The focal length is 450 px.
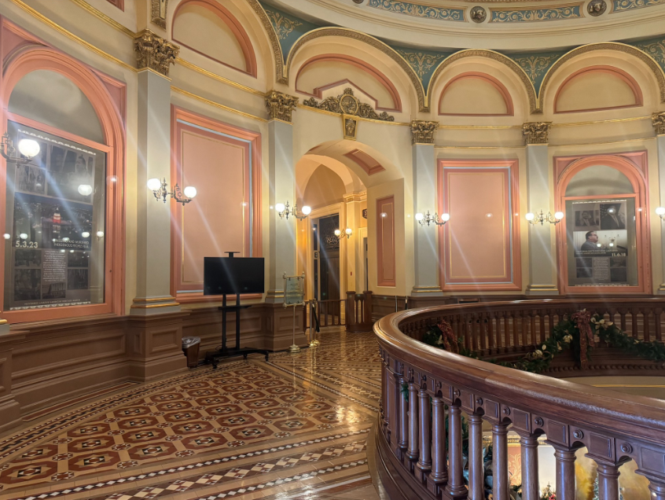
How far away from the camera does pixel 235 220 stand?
7.79m

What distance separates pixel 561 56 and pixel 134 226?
388 inches

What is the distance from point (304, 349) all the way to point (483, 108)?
23.4ft

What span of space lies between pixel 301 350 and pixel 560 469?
697 cm

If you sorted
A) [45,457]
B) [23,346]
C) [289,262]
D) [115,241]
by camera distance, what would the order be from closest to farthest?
1. [45,457]
2. [23,346]
3. [115,241]
4. [289,262]

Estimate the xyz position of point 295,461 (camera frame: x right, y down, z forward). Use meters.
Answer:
(-0.28, 1.59, 3.34)

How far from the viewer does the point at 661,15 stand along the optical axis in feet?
30.9

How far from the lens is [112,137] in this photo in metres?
5.88

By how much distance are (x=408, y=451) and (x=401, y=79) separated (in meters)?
9.23

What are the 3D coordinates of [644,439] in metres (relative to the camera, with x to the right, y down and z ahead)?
(0.83, 0.50, 1.18)

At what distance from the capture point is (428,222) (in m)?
10.3

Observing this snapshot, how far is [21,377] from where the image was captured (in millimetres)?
4594

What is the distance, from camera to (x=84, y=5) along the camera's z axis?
538 cm

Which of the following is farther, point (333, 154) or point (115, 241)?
point (333, 154)

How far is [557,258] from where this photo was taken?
1038cm

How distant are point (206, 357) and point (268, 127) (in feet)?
14.2

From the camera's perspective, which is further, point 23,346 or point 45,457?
point 23,346

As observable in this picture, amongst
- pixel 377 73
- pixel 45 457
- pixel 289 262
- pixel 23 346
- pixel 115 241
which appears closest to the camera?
pixel 45 457

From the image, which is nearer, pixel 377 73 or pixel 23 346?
pixel 23 346

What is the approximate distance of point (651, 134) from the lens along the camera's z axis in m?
9.96

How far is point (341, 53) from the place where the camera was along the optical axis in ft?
31.4

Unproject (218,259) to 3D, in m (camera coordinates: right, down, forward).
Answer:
(-1.73, 0.15, 6.73)

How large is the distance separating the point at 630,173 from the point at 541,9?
424 cm
